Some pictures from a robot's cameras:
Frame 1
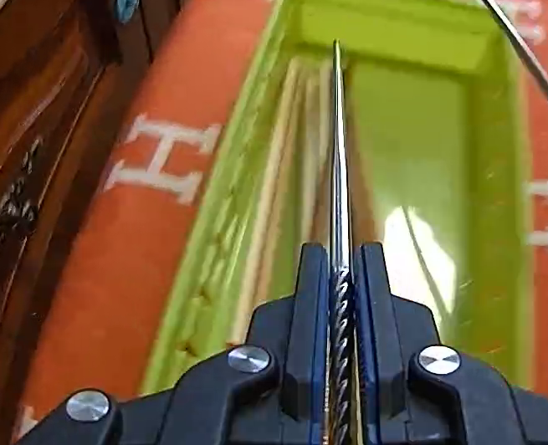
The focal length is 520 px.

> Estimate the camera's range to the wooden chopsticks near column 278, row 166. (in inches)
~9.1 inches
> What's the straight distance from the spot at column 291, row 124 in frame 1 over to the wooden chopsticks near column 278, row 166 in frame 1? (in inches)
~1.0 inches
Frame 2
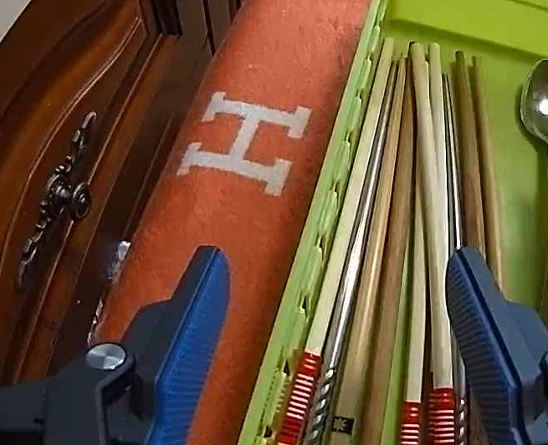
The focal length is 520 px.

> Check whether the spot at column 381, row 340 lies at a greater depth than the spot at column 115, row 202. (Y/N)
N
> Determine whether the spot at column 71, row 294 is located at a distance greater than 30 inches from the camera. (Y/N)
N
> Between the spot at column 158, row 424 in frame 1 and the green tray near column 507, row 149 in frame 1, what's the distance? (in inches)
~7.1 inches
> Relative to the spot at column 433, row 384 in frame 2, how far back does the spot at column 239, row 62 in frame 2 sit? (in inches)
~2.7 inches
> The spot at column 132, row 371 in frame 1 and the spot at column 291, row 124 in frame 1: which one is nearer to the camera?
The spot at column 132, row 371 in frame 1
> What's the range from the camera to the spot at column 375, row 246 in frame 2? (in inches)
~7.2 inches
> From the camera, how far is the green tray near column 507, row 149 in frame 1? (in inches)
~7.9 inches
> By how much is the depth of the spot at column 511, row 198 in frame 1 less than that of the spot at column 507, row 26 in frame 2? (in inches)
1.3 inches
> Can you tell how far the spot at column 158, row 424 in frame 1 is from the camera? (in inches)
~3.1 inches
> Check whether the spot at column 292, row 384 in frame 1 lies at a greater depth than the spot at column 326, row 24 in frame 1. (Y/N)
N
